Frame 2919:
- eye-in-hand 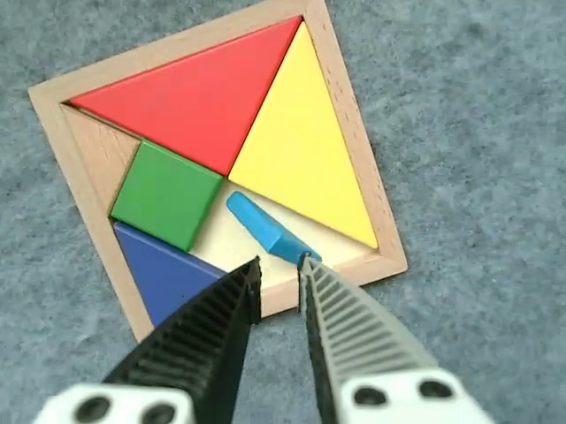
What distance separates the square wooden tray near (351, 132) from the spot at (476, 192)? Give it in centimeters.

Roughly 6.0 centimeters.

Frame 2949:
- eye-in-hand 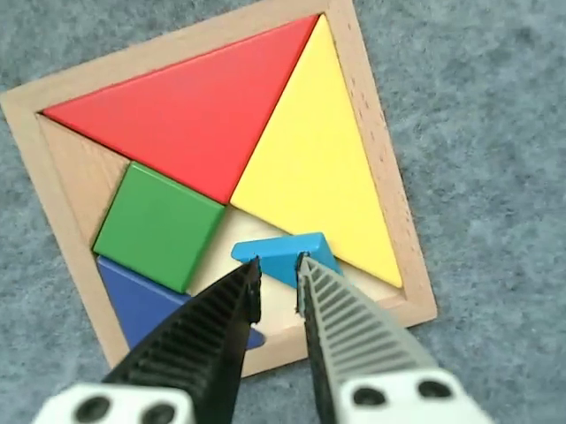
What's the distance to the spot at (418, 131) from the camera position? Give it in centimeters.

I'd estimate 14.2 centimeters.

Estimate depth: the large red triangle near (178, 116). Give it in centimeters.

13.3 centimeters from the camera.

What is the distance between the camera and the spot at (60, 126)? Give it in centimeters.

That's 13.5 centimeters.

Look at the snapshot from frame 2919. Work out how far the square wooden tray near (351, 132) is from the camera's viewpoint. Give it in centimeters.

Roughly 15.8 centimeters.

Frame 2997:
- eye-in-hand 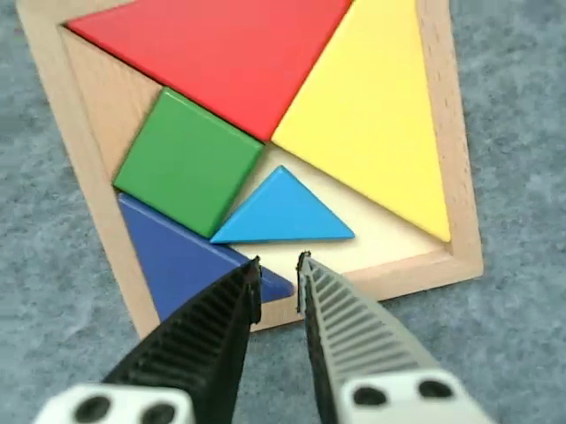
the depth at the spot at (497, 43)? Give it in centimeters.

Around 12.4 centimeters.

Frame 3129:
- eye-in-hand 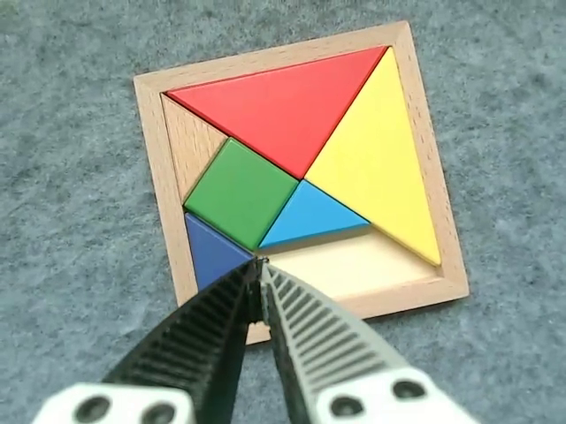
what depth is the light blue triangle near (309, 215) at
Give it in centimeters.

About 16.7 centimeters.

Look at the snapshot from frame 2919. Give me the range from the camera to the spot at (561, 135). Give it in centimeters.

Maybe 16.5 centimeters.

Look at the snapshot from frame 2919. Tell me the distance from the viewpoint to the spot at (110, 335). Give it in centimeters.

That's 18.2 centimeters.

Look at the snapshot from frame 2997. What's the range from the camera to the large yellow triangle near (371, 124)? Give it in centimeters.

Roughly 12.1 centimeters from the viewpoint.

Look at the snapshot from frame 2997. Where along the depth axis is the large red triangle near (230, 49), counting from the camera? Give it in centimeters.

11.7 centimeters, roughly.

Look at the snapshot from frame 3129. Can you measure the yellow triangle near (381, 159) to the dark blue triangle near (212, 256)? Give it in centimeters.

About 8.2 centimeters, straight-line.

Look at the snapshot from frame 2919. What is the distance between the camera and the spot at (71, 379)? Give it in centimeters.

Close to 18.6 centimeters.

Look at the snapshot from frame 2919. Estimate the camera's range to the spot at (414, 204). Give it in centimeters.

Approximately 17.0 centimeters.

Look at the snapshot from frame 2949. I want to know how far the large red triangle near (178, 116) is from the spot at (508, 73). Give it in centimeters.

Best guess: 11.4 centimeters.

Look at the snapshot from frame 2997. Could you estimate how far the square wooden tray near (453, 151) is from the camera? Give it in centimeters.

I'd estimate 12.3 centimeters.

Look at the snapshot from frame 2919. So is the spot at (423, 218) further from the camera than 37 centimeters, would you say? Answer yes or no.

No.

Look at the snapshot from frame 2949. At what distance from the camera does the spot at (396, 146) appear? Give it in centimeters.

Its depth is about 14.3 centimeters.

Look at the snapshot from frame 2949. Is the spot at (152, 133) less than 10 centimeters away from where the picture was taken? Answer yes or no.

No.

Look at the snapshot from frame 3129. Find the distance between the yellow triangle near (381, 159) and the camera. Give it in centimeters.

Approximately 16.8 centimeters.

